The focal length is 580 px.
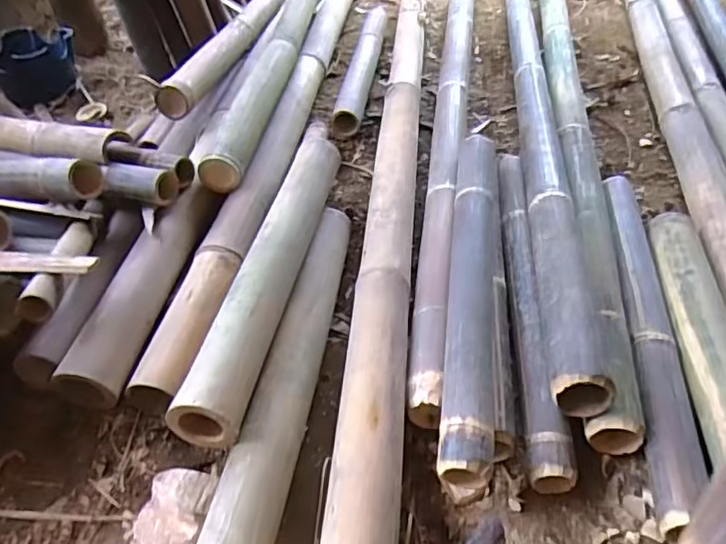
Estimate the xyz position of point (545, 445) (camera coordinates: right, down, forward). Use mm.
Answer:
(214, 204, 684)

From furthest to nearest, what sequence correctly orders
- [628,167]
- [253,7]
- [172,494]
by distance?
1. [253,7]
2. [628,167]
3. [172,494]

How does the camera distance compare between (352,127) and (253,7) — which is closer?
(352,127)

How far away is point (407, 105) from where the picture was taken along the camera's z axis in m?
1.240

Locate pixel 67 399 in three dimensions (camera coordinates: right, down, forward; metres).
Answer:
(-0.399, 0.172, 0.785)

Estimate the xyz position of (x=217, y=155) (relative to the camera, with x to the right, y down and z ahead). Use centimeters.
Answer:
(-25.5, -20.4, 102.1)

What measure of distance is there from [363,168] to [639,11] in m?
0.905

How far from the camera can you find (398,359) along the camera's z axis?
0.777 meters

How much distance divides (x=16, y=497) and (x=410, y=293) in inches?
23.33

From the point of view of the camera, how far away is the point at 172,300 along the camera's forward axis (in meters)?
0.881

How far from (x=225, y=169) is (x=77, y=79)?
0.771m

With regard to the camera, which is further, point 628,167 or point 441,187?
point 628,167

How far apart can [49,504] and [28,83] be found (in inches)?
45.92

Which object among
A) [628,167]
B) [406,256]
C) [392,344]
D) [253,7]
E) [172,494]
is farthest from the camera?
[253,7]

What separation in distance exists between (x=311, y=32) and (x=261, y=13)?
0.463 ft

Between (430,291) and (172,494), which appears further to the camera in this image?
(430,291)

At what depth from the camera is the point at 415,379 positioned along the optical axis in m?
0.760

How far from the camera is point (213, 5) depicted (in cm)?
152.3

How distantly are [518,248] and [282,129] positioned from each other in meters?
0.562

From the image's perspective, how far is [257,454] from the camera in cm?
65.8

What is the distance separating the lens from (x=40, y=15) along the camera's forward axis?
174.7 cm

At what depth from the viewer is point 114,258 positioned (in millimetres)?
925

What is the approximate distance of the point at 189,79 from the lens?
1.162 metres
